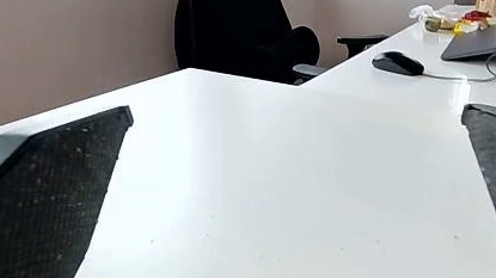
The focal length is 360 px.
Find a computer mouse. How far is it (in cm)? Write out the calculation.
Pixel: (392, 61)
Opposite edges: (374, 57), (423, 67)
Apparent size = sqrt((423 - 374)^2 + (67 - 57)^2) = 50 px
Actual size ≈ 9.6 cm
Distance = focal length * actual size / apparent size = 360 * 9.6 / 50 = 69.1 cm
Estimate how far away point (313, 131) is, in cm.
44.7
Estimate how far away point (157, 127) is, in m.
0.46
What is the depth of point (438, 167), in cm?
36.8
